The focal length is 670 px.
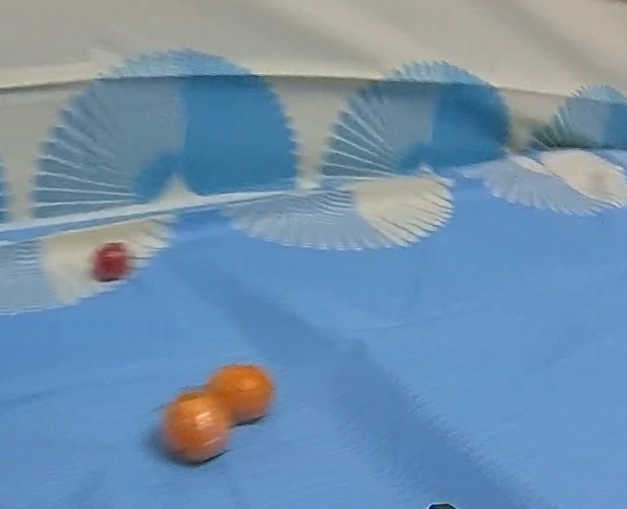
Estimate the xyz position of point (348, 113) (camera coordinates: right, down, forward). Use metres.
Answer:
(0.040, -0.153, 0.721)

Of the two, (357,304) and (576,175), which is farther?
(576,175)

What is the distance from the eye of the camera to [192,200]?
26.00 inches

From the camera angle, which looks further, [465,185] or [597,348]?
[465,185]

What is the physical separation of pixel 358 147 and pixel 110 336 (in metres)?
0.381

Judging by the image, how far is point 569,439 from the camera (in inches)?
15.32

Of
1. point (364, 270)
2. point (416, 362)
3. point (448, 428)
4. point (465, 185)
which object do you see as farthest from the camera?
point (465, 185)

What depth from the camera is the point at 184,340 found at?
18.10 inches

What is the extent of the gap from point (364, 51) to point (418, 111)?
0.311ft

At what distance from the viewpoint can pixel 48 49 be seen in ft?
1.854

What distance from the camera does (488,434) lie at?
38.1 cm

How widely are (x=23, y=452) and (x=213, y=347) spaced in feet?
0.495

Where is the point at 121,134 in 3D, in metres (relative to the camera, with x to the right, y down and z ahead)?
(-0.178, -0.116, 0.615)

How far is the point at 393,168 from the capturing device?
0.769 meters

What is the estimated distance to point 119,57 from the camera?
0.598 metres

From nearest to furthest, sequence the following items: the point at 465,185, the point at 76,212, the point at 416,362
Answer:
the point at 416,362
the point at 76,212
the point at 465,185

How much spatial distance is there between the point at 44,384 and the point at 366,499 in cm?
22.1

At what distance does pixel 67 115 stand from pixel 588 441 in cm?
50.8

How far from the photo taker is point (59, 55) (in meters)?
0.572

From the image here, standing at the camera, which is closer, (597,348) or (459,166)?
(597,348)

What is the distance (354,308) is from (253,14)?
1.065 feet

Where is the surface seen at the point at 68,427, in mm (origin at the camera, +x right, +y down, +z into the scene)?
(-146, 102, 375)

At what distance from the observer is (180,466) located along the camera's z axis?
35.3 cm
